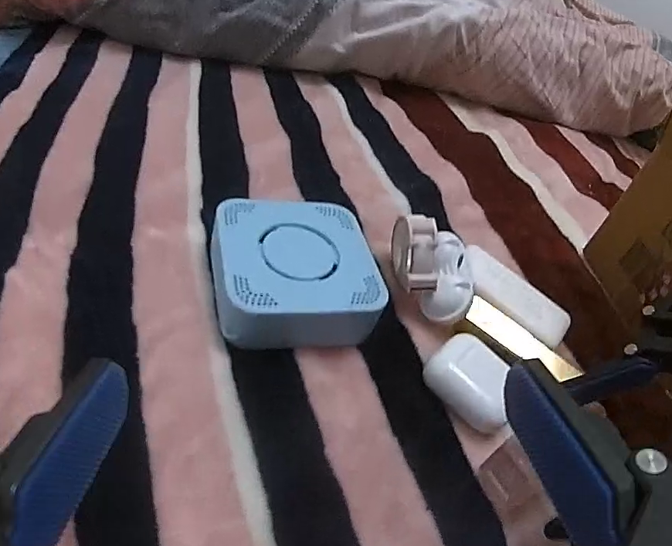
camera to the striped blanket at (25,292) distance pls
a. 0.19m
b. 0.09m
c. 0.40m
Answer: a.
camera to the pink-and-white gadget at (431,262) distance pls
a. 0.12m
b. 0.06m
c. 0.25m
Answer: c.
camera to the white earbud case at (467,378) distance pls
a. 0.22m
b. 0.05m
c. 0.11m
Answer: a.
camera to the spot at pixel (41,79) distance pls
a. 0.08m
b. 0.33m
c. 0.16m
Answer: b.
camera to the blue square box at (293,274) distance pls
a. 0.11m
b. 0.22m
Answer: b.
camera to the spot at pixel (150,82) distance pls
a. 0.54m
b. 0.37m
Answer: b.
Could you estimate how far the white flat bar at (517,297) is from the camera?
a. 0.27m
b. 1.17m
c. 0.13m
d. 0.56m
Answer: a.
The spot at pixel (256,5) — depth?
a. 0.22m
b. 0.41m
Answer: b.
